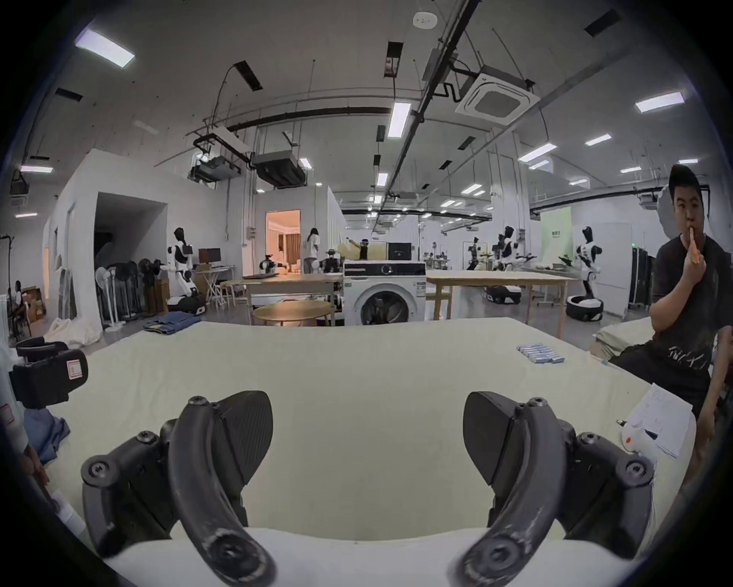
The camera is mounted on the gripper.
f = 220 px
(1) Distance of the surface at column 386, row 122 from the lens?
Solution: 5.41 metres
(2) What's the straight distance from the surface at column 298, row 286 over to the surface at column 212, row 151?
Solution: 5.20 metres
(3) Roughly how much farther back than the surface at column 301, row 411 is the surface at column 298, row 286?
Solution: 1.18 metres
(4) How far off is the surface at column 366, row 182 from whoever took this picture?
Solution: 8.50 metres
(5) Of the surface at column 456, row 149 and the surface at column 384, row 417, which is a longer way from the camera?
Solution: the surface at column 456, row 149
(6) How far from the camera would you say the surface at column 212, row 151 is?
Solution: 3.70 metres
